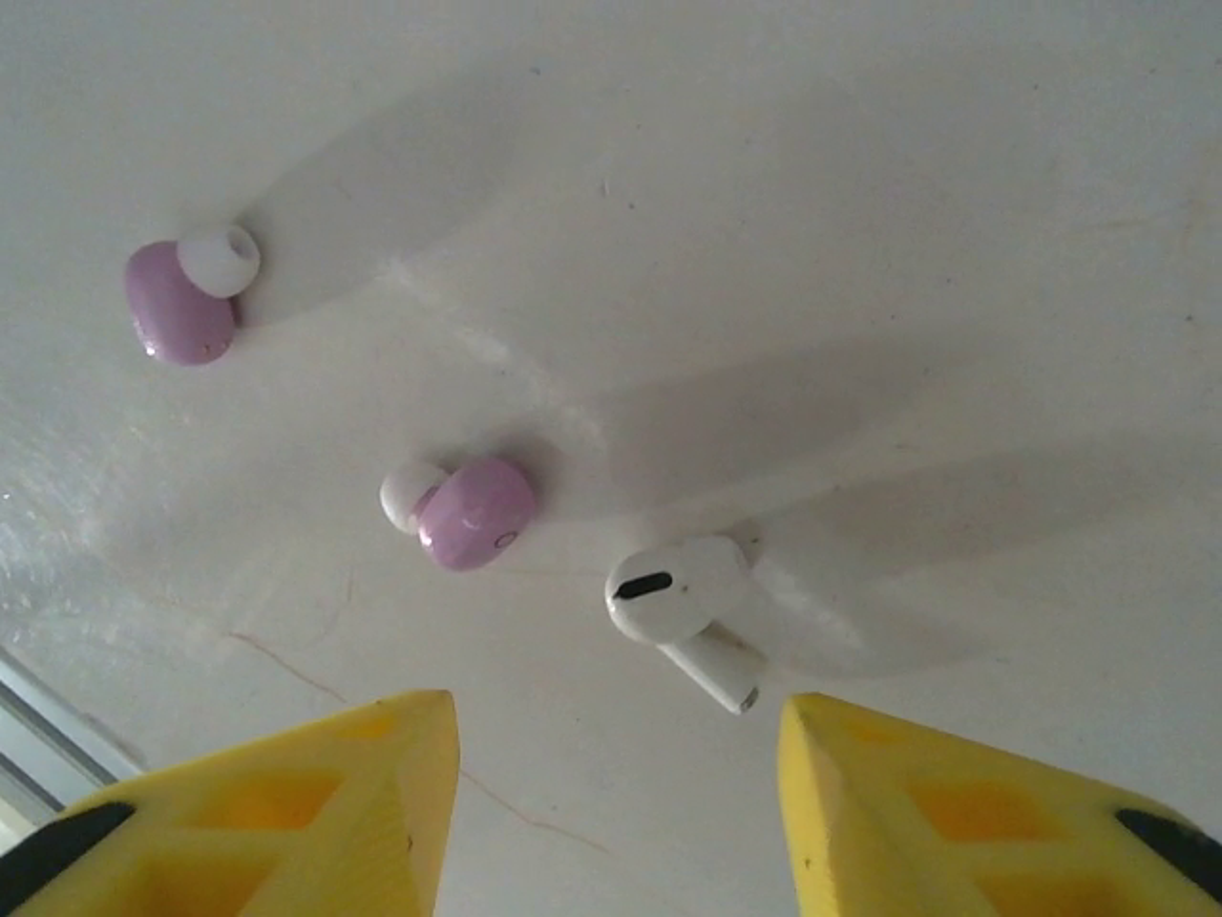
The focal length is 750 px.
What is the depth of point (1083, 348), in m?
0.10
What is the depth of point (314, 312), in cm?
13.0
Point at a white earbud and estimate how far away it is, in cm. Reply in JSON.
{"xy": [669, 593], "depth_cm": 11.3}
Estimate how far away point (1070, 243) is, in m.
0.09
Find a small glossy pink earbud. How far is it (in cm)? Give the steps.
Location: (468, 514)
Edge pixels: (420, 542), (495, 459)
Size in pixels = √((495 − 420)² + (542 − 459)²) = 112 px
Actual size ≈ 1.9 cm
Distance = focal length × actual size ÷ size in pixels = 750 × 1.9 ÷ 112 = 12.7 cm
